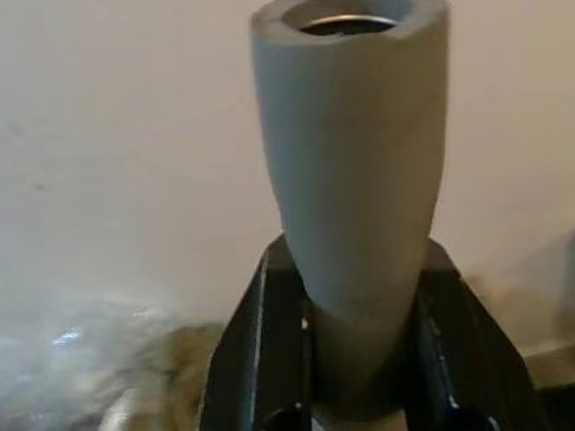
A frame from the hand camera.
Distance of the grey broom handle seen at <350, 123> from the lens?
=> Roughly 6 cm.
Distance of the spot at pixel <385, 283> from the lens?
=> Roughly 7 cm.
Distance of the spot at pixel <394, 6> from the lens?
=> Roughly 7 cm.
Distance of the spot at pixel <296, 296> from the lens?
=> Roughly 7 cm.
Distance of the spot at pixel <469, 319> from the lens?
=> Roughly 7 cm.
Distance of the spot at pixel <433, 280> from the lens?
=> Roughly 7 cm.
